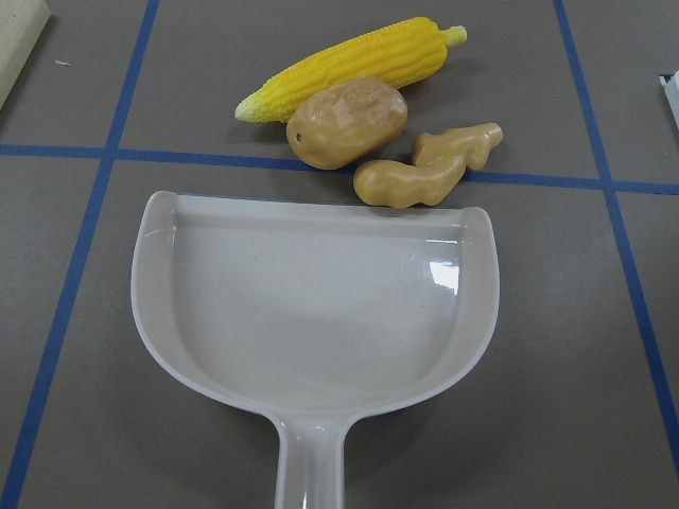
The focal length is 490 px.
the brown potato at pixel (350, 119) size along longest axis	87 mm
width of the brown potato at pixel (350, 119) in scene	51 mm
